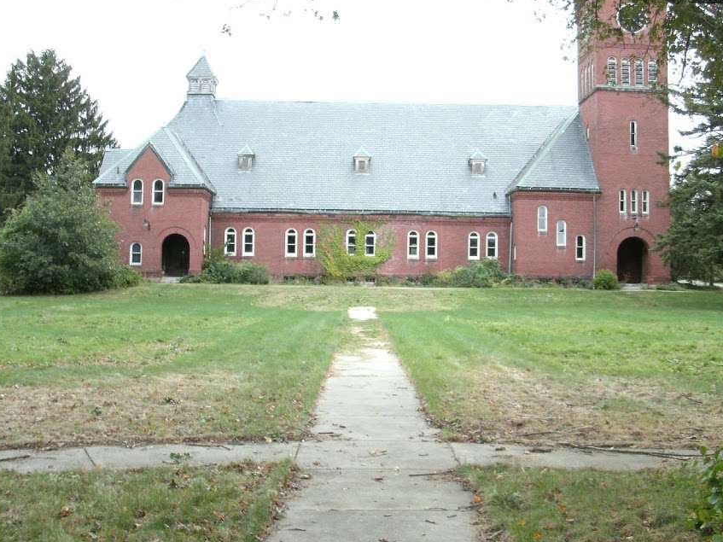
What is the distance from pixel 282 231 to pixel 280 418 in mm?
36050

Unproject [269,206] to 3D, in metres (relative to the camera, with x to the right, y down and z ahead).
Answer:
(-5.36, -3.78, 44.22)

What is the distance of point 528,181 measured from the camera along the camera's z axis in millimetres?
42534

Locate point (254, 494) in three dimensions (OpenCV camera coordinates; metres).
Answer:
(-0.81, 1.70, 5.81)

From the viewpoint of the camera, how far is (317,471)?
21.9 feet

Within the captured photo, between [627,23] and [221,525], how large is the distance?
785 centimetres

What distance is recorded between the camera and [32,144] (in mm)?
58534

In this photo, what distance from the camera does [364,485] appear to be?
6.27 metres

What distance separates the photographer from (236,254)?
44.3 metres

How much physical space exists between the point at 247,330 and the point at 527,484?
13.3m

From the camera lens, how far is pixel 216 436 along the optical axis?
7.81 meters

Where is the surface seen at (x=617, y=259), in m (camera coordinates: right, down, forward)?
(15.43, -0.67, 45.07)

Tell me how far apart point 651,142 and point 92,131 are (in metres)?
44.2

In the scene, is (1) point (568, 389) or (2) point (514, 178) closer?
(1) point (568, 389)

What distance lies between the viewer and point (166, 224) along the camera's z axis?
42.2m

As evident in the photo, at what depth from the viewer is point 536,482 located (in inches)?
240

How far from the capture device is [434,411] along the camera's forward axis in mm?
9127

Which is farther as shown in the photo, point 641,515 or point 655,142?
point 655,142

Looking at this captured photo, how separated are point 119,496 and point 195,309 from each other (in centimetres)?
2160

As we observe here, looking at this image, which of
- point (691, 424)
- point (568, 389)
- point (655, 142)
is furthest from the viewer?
point (655, 142)

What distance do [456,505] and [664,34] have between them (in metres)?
7.52

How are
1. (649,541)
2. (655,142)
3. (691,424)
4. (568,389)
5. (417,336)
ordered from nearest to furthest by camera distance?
(649,541)
(691,424)
(568,389)
(417,336)
(655,142)
